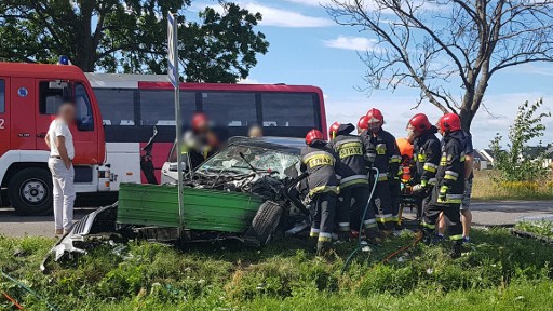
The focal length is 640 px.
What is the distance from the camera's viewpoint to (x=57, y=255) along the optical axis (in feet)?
20.9

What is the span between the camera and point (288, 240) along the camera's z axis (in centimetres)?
771

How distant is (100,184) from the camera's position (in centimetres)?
1350

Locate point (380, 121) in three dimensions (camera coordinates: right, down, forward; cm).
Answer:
(147, -48, 900)

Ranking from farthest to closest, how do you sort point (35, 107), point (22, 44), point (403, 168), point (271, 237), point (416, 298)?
1. point (22, 44)
2. point (35, 107)
3. point (403, 168)
4. point (271, 237)
5. point (416, 298)

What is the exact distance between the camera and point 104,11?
2020 cm

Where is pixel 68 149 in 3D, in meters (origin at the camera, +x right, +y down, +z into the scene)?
(-2.65, -0.07, 8.40)

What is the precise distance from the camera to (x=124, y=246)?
6700mm

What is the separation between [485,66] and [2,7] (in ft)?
47.9

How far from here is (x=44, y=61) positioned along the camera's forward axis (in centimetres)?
2217

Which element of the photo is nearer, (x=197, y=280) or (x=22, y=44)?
(x=197, y=280)

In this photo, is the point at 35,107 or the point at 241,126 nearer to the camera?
the point at 35,107

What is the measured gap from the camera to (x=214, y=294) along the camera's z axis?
5.83 m

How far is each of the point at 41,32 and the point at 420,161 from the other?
16.9m

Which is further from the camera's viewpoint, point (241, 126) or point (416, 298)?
point (241, 126)

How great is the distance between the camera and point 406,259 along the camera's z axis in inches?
277

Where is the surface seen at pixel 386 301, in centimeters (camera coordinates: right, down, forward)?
(102, 136, 586)

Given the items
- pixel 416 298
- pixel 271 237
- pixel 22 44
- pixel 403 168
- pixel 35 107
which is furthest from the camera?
pixel 22 44

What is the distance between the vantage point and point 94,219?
23.1ft

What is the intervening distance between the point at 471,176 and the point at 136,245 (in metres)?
4.43

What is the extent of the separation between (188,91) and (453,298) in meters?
11.9

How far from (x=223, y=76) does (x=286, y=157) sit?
43.2 ft

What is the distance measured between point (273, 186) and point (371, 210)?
54.7 inches
